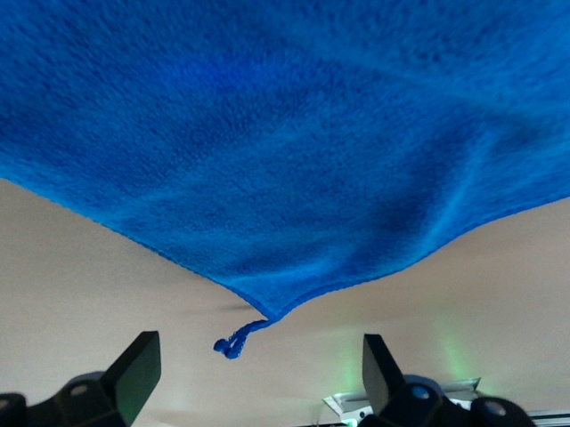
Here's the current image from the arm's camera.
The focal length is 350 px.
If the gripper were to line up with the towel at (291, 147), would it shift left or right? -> right
